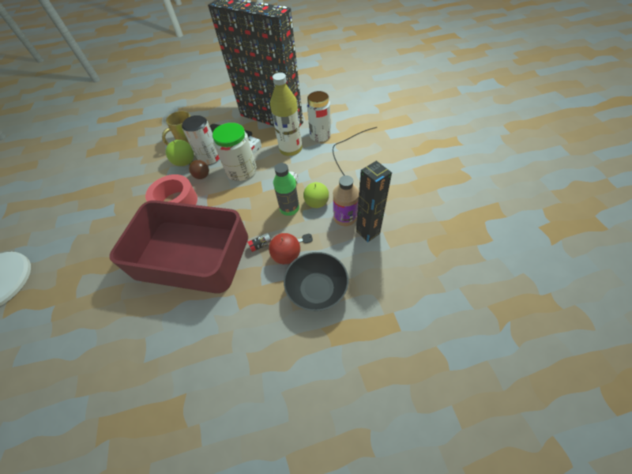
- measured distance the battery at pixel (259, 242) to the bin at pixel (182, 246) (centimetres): 19.2
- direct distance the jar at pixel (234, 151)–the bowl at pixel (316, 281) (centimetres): 37.7
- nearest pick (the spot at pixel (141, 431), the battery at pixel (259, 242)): spot at pixel (141, 431)
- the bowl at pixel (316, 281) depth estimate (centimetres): 65.3
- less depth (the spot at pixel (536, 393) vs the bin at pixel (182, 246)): spot at pixel (536, 393)
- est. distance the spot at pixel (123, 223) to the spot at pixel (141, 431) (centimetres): 48.5
